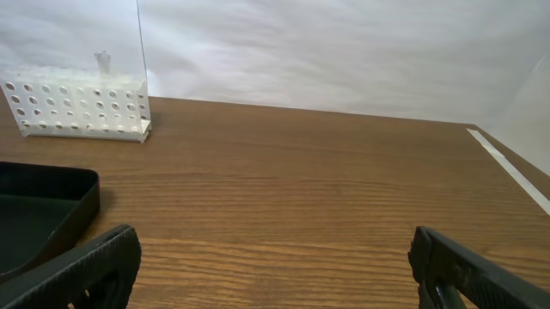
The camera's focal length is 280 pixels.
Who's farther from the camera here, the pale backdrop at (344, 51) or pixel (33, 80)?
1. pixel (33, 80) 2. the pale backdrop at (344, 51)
2
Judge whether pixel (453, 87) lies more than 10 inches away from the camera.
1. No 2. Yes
2
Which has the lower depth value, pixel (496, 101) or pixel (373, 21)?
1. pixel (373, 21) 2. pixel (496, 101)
1
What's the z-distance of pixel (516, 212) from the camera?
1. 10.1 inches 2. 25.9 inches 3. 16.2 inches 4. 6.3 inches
3
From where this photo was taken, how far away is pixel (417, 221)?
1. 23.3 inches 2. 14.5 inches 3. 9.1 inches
2
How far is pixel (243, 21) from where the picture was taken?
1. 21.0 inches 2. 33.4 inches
1
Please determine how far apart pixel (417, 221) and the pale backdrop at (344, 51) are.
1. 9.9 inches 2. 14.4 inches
2
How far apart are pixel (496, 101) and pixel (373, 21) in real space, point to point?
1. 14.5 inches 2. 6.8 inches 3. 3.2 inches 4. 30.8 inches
1
